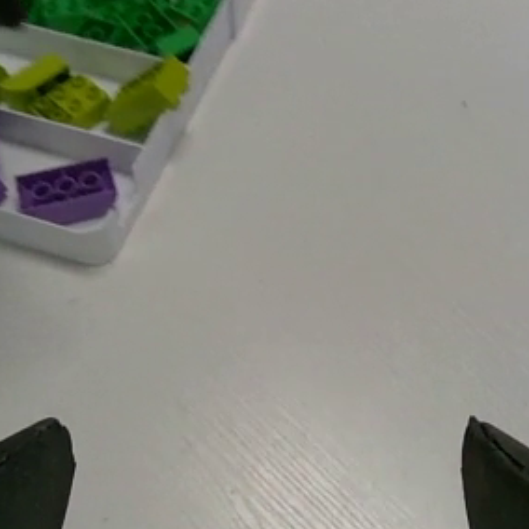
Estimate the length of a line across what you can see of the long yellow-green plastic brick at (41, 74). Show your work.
Physical span: about 5.0 cm
Opposite edges: (6, 102), (62, 59)
Apparent span = sqrt((62 - 6)^2 + (102 - 59)^2) = 71 px
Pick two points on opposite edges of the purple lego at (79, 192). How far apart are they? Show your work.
Physical span: about 6.4 cm
Opposite edges: (19, 206), (113, 185)
Apparent span = sqrt((113 - 19)^2 + (206 - 185)^2) = 96 px
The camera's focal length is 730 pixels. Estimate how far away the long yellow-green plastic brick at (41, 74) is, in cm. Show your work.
Distance = focal length * physical span / apparent span = 730 * 5.0 / 71 = 51.4 cm
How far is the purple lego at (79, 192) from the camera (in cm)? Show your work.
Distance = focal length * physical span / apparent span = 730 * 6.4 / 96 = 48.7 cm
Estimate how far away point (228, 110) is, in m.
0.549
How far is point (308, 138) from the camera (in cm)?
54.0
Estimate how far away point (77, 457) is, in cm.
42.2
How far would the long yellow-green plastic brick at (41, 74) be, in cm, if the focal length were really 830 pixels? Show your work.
Distance = focal length * physical span / apparent span = 830 * 5.0 / 71 = 58.5 cm
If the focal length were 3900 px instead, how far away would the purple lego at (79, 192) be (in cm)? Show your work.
Distance = focal length * physical span / apparent span = 3900 * 6.4 / 96 = 260.0 cm
